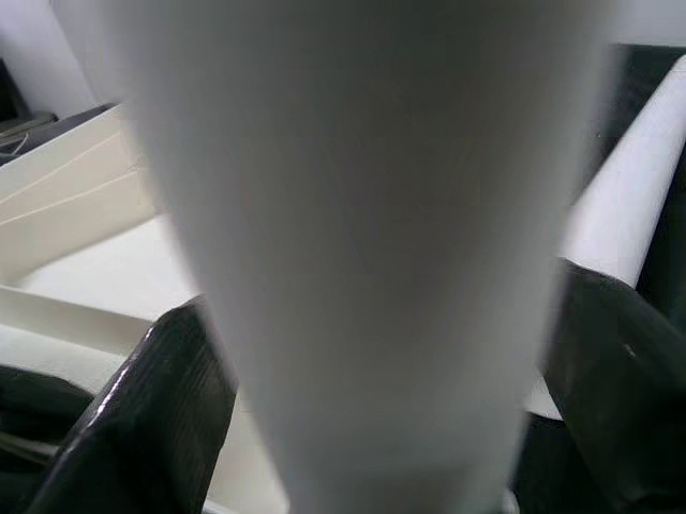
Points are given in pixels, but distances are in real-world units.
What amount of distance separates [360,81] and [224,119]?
20 millimetres

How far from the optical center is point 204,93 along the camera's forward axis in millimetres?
55

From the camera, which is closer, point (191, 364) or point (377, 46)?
point (377, 46)

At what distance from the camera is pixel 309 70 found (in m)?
0.049

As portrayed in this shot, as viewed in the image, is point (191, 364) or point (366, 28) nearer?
point (366, 28)

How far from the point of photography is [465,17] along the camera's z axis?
44 mm

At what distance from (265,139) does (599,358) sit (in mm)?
60

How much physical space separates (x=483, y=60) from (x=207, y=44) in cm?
3.1

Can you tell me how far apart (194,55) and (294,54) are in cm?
1.2

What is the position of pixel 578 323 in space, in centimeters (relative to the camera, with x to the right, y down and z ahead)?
(3.9, 1.2, 7.2)

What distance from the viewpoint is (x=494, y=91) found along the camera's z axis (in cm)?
4.9

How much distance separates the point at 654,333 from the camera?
63mm

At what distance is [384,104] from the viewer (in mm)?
48

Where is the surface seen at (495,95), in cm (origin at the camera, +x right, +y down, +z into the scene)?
(1.7, -1.8, 4.9)

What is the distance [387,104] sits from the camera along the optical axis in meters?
0.048

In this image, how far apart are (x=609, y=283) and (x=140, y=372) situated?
0.253 ft

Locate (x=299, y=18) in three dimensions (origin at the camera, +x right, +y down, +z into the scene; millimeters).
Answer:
(-5, -26, 48)

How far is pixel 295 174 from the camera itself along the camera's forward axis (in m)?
0.057

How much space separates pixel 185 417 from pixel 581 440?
0.208ft

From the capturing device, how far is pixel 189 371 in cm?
6.5
